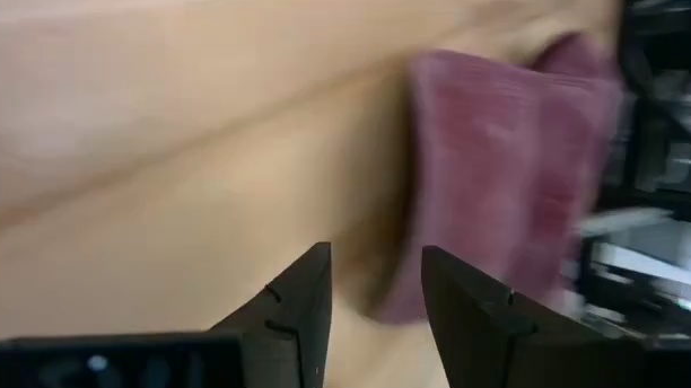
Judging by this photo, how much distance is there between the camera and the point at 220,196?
111 millimetres

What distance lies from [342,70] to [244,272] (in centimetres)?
8.5

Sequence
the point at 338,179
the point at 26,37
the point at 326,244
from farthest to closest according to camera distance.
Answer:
the point at 338,179 → the point at 326,244 → the point at 26,37

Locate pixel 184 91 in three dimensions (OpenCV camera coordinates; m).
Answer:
(-0.043, -0.027, 0.098)

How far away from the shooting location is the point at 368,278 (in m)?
0.18

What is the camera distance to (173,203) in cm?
10.0

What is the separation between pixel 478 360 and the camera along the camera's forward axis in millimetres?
72

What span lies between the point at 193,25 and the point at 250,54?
19 mm

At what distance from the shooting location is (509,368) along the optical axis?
6.2 centimetres

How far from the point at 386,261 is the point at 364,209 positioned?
1.51 inches

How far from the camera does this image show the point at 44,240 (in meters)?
0.08

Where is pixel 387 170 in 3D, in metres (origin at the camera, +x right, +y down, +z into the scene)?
(0.021, -0.011, 0.179)

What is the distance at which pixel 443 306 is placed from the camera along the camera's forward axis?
0.09 metres

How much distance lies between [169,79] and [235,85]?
20 mm

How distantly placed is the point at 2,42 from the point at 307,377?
0.286ft

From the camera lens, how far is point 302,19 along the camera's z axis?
0.411ft

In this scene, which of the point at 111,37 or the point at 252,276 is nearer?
the point at 111,37

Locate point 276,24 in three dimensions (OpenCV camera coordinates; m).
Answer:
(-0.022, -0.055, 0.117)

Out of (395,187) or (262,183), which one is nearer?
(262,183)

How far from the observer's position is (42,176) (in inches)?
3.06

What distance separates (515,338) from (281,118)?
96mm

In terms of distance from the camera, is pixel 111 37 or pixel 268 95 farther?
pixel 268 95

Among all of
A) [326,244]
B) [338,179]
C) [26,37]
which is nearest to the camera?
[26,37]
